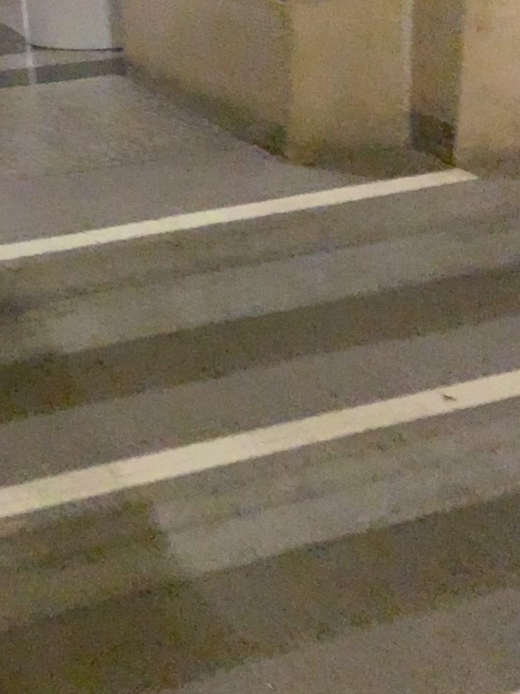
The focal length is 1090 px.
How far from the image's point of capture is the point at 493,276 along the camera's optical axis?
159 centimetres

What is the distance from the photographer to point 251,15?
1645 millimetres

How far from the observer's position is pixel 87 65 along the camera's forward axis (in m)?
2.35

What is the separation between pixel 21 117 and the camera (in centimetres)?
193

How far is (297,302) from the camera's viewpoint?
1.51 m

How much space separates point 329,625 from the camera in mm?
1154

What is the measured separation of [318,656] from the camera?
111 centimetres

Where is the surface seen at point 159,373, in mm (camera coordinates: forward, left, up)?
(1344, 124, -33)

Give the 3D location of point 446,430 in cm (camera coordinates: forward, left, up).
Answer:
(128, -22, -10)

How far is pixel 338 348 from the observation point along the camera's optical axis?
140 centimetres

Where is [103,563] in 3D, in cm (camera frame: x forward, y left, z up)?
(119, 17, -24)

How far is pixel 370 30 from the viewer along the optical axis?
163 centimetres

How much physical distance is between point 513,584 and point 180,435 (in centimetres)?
40

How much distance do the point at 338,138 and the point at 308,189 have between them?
8.8 inches
